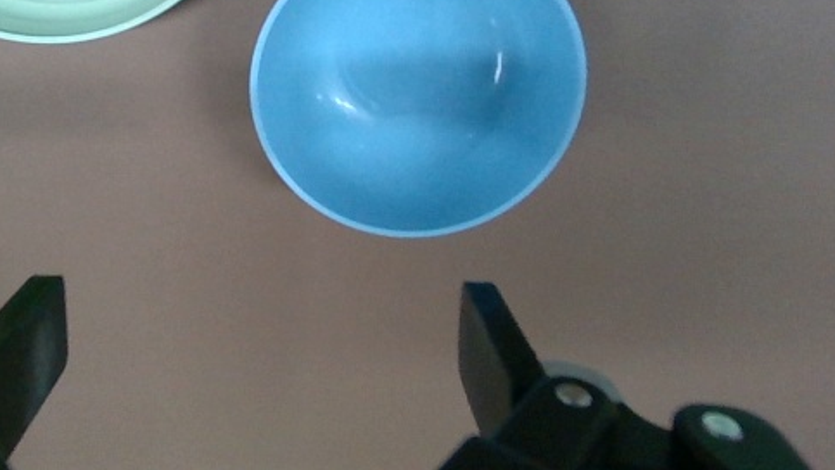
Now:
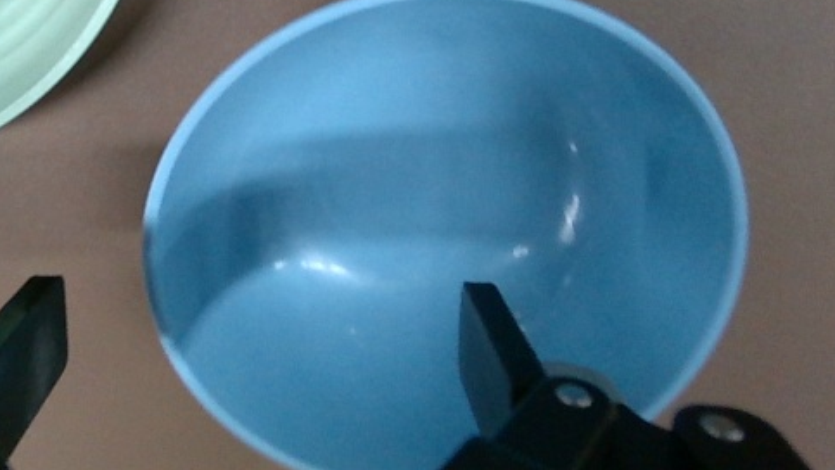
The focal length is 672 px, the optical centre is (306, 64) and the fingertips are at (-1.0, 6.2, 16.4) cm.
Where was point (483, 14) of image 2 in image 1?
out of view
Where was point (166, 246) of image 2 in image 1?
[262, 82]
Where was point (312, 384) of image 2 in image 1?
[338, 173]
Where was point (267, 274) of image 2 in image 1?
[315, 107]
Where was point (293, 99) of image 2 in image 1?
[333, 2]
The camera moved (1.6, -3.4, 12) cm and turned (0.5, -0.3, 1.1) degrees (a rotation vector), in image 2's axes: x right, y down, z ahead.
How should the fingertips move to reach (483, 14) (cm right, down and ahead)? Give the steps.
Same point in image 1: out of view, so can't triangulate
Depth by eye ~ 16.6 cm
Right of the camera = (x - centre x) * depth / focal length = (483 - 306) * 16.6 / 672 = 4.4 cm
Down from the camera = (y - centre y) * depth / focal length = (14 - 64) * 16.6 / 672 = -1.2 cm
From the fingertips = (right, down, depth) - fingertips = (4.4, -1.2, 16.6) - (-1.0, 6.2, 16.4) = (5.4, -7.4, 0.2) cm
Between the fingers? no
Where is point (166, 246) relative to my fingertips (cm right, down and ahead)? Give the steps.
Same point in image 1: (262, 82)
Lens distortion: small
Without the rotation = (262, 82) rotated by (-0.5, 0.3, -1.1) degrees = (266, 89)
Disparity in y = 89 - 246 = -157 px
Pixels from centre = 89 - 64 = 25 px
Depth = (focal length * move down - pixels from centre * move ahead) / disparity = (672 * (-3.4) - 25 * 12) / (-157) = (-2284.8 - 300) / (-157) = -2584.8 / (-157) = 16.5 cm
Right of the camera = (x - centre x) * depth / focal length = (166 - 306) * 16.5 / 672 = -3.4 cm
Down from the camera = (y - centre y) * depth / focal length = (246 - 64) * 16.5 / 672 = 4.5 cm
From the fingertips = (right, down, depth) - fingertips = (-3.4, 4.5, 16.5) - (-1.0, 6.2, 16.4) = (-2.4, -1.7, 0.1) cm
Between the fingers? no
